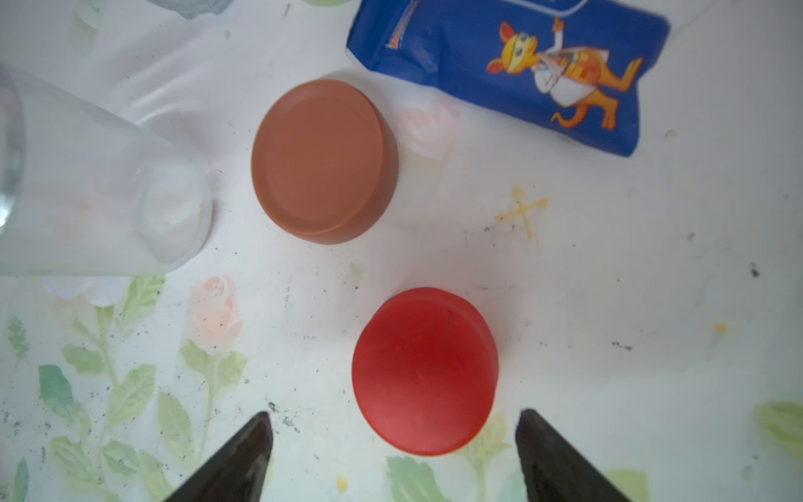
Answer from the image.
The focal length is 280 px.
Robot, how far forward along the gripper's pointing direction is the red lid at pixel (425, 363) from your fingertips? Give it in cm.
approximately 2.9 cm
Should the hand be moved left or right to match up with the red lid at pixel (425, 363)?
right
